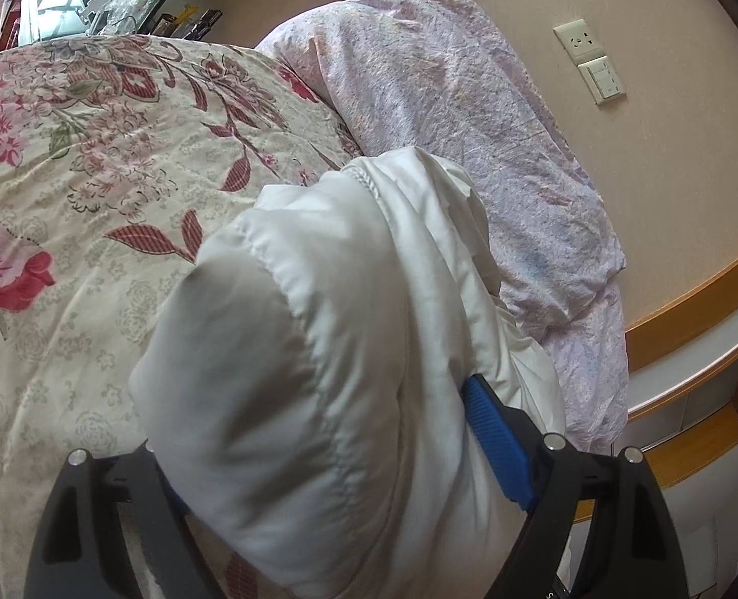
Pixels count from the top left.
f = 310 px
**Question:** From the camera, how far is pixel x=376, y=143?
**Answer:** 34.3 centimetres

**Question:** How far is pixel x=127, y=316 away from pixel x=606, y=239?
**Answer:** 65.5 centimetres

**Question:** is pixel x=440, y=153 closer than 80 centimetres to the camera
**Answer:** yes

